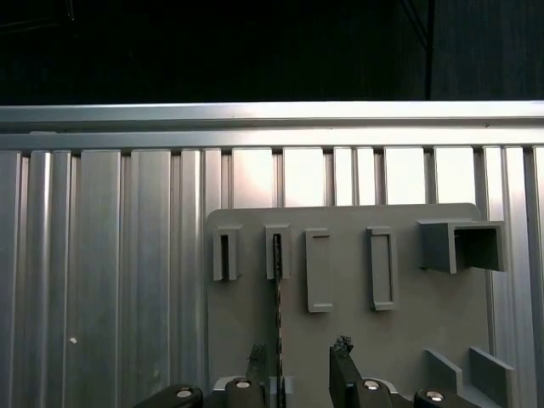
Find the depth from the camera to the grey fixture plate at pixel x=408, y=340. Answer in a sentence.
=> The grey fixture plate at pixel x=408, y=340 lies at roughly 24.9 centimeters from the camera.
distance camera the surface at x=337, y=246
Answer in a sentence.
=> The camera is separated from the surface at x=337, y=246 by 25.1 centimeters.
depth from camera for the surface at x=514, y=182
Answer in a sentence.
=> Along the camera's viewing axis, the surface at x=514, y=182 is 26.3 centimeters out.
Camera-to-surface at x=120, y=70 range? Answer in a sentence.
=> The camera's distance to the surface at x=120, y=70 comes out to 105.9 centimeters.
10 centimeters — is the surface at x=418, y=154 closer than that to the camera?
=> no
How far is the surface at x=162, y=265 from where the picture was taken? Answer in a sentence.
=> Looking through the camera, the surface at x=162, y=265 is about 25.5 centimeters away.
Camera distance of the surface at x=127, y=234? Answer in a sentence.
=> The camera sees the surface at x=127, y=234 at a depth of 25.6 centimeters.
